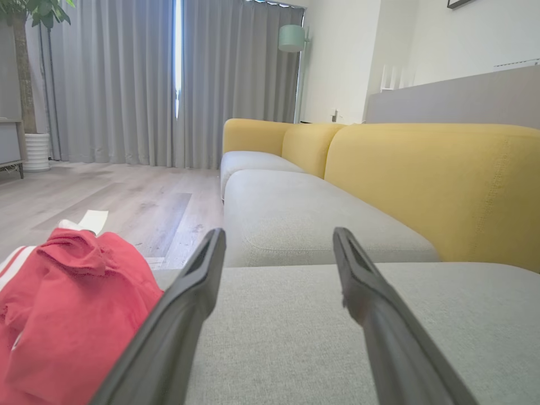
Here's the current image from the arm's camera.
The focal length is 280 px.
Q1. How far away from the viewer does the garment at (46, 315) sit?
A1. 18.4 cm.

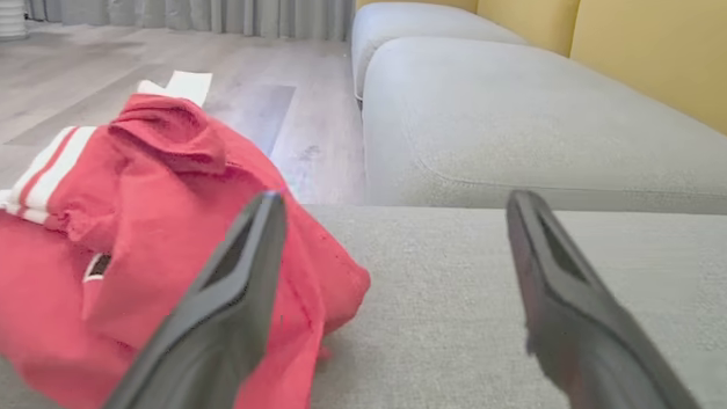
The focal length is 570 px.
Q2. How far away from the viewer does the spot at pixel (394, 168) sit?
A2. 78.1 cm.

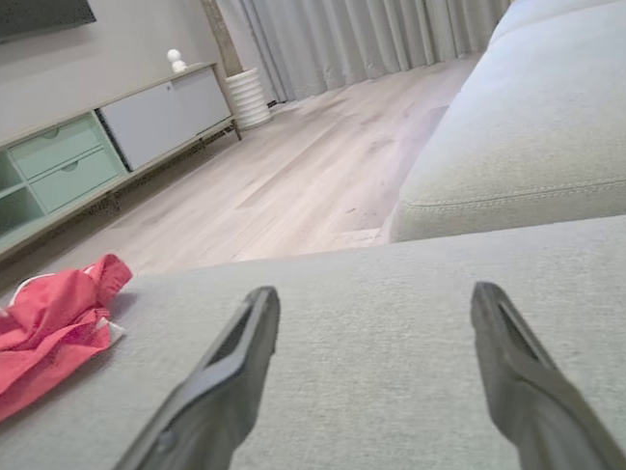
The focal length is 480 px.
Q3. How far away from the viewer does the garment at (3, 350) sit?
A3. 34.0 cm.

